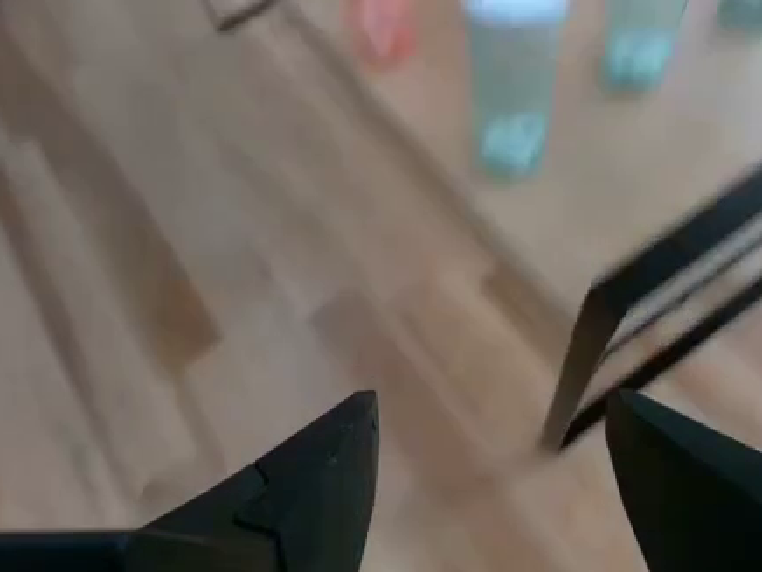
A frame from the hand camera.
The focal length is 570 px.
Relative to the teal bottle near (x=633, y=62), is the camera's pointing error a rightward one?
no

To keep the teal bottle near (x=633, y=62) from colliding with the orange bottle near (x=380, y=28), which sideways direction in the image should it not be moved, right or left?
left

